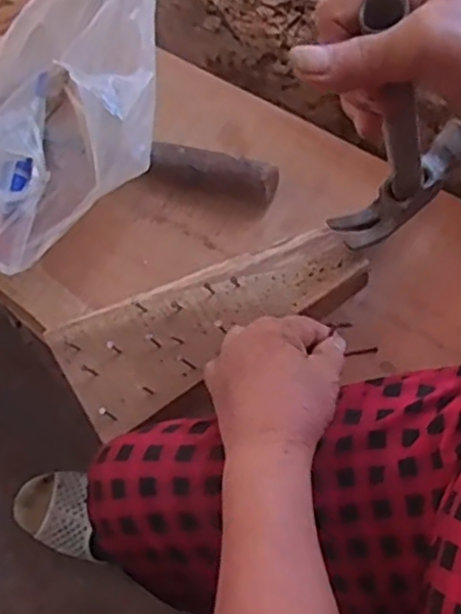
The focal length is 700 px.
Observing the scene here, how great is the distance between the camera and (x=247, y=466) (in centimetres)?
36.3

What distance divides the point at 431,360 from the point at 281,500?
22.2 cm

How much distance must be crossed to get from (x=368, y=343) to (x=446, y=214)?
0.398 feet

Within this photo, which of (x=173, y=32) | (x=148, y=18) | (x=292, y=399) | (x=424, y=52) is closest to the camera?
(x=424, y=52)

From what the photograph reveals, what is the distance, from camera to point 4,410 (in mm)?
951

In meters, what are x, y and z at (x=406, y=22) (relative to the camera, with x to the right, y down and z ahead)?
(0.071, -0.114, 0.281)

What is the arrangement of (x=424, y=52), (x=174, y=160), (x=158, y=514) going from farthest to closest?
1. (x=174, y=160)
2. (x=158, y=514)
3. (x=424, y=52)

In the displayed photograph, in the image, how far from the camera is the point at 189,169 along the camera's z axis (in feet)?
1.911

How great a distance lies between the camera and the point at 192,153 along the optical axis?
582mm

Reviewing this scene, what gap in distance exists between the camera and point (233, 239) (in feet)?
1.929

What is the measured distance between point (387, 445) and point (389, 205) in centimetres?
18.8

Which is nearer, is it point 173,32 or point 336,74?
point 336,74

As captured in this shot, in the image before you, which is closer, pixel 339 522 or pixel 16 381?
pixel 339 522

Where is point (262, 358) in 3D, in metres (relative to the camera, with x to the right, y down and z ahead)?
(0.019, 0.030, 0.403)

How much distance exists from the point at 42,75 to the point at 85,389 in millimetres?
261

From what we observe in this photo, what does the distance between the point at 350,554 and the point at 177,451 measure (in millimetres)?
125

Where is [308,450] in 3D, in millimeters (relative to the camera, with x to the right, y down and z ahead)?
(42, 78, 373)

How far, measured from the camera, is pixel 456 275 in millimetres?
530

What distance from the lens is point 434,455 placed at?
0.373 meters

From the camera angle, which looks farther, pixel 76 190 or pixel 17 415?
pixel 17 415

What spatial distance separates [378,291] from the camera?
54.7 centimetres

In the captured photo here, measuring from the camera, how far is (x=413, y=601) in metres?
0.371

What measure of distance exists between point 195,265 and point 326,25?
0.988ft
